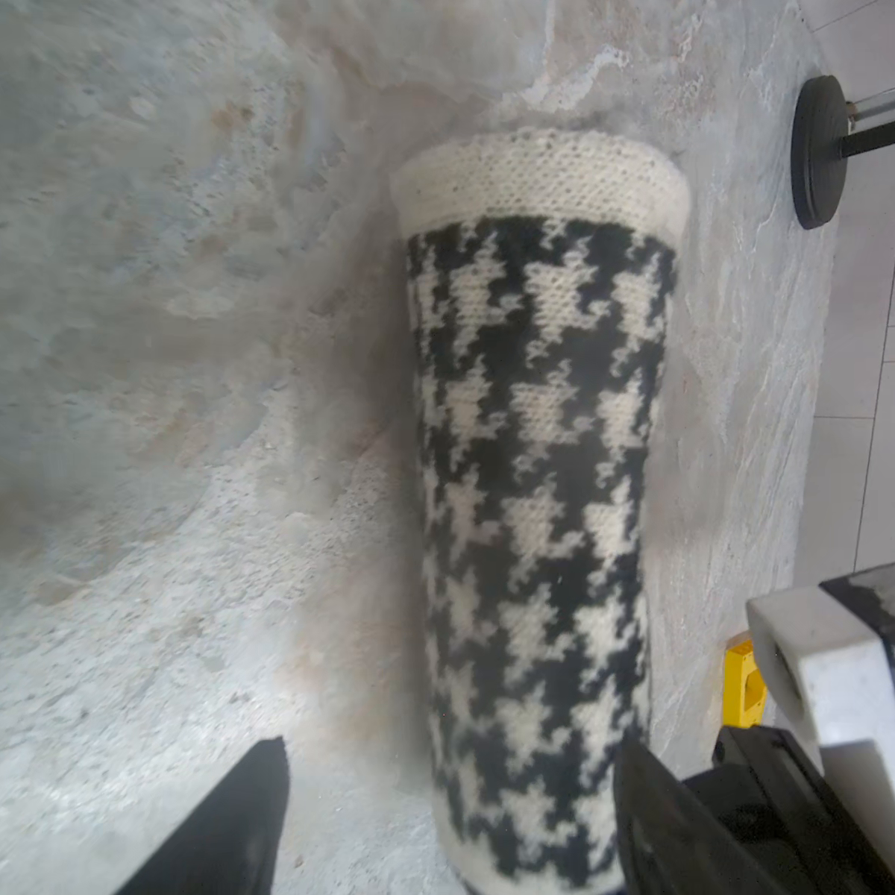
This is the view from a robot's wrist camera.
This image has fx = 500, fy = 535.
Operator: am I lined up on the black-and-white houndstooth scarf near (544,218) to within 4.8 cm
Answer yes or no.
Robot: no
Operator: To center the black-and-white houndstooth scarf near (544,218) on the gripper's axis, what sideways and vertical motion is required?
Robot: right by 2.2 cm, up by 8.3 cm
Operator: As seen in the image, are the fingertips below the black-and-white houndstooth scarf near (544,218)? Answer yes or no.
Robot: yes
